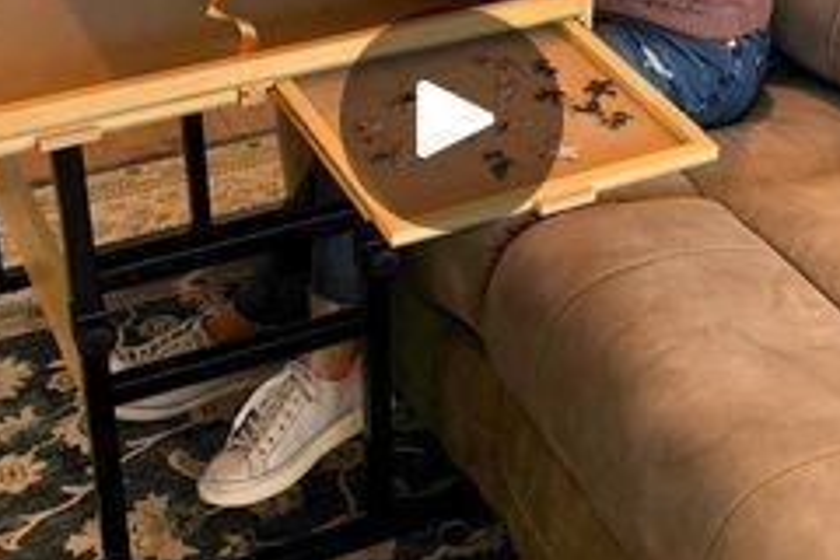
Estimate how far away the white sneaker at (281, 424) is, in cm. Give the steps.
Edges: (199, 494), (362, 365)
Real span across the view ≈ 24.0 cm
Apparent span = √((362 − 199)² + (494 − 365)²) = 208 px
Focal length ≈ 1640 px
Depth = focal length × real span / apparent span = 1640 × 24.0 / 208 = 189.2 cm
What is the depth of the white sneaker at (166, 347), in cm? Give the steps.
Edges: (110, 356), (249, 330)
Real span across the view ≈ 18.5 cm
Apparent span = √((249 − 110)² + (356 − 330)²) = 141 px
Depth = focal length × real span / apparent span = 1640 × 18.5 / 141 = 215.2 cm
